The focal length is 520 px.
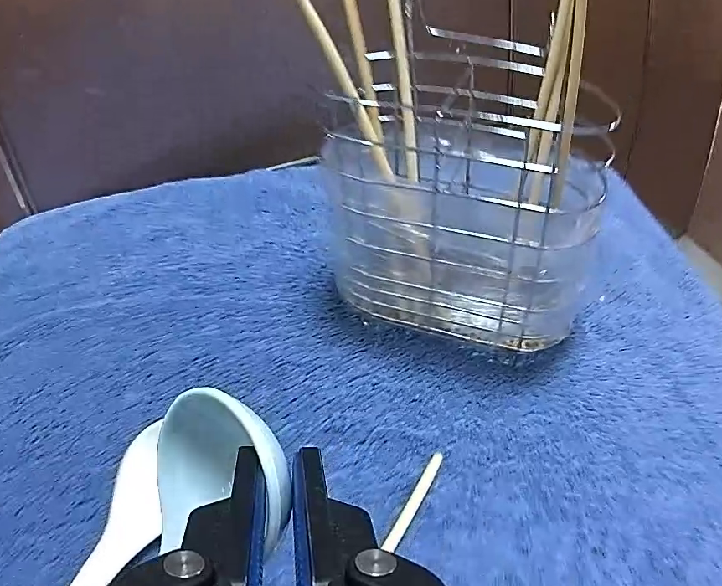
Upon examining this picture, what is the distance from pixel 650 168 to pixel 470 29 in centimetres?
47.6

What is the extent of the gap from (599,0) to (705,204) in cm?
62.8

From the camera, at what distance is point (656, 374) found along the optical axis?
0.823 feet

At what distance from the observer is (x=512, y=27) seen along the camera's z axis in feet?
1.656

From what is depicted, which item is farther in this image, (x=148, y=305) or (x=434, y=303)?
(x=148, y=305)

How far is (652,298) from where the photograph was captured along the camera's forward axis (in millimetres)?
297

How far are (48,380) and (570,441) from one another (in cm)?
28.4

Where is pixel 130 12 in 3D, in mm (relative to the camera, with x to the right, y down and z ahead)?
(-175, -233, 342)

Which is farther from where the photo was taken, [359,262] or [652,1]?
[652,1]

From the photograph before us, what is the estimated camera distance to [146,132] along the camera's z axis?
41.2 centimetres

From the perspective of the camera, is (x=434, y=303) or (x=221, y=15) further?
(x=221, y=15)

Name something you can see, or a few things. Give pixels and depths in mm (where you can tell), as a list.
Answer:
- wire utensil holder [467, 244]
- light blue soup spoon [208, 444]: 129 mm

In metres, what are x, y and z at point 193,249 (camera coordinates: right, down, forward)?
(-0.116, -0.031, 0.345)

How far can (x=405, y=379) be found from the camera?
255 millimetres

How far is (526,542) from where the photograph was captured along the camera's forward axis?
18.7 centimetres

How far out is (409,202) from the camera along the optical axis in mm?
222

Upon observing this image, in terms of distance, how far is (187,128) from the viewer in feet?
1.405

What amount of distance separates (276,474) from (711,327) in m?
0.300
